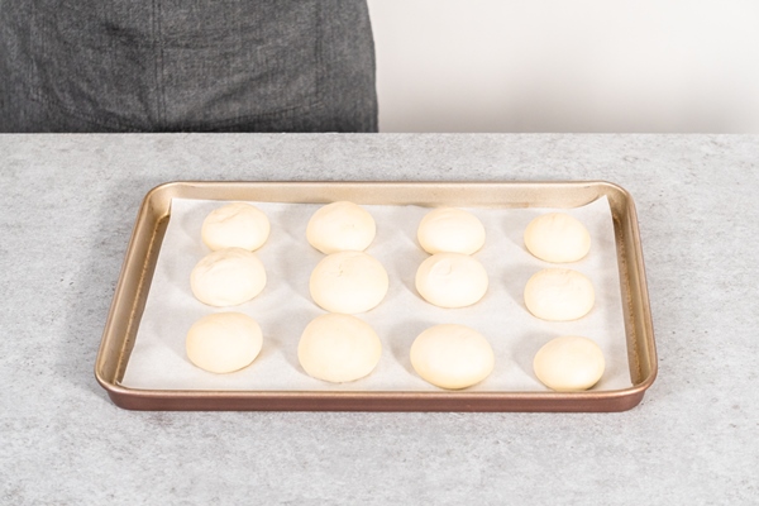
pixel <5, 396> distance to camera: 96.0cm
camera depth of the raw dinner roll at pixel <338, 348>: 94.2cm
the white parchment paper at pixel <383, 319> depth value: 100.6cm
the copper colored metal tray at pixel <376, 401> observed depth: 92.9cm
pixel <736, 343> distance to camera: 98.3cm
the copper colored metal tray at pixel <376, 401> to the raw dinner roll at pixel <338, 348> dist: 5.1cm
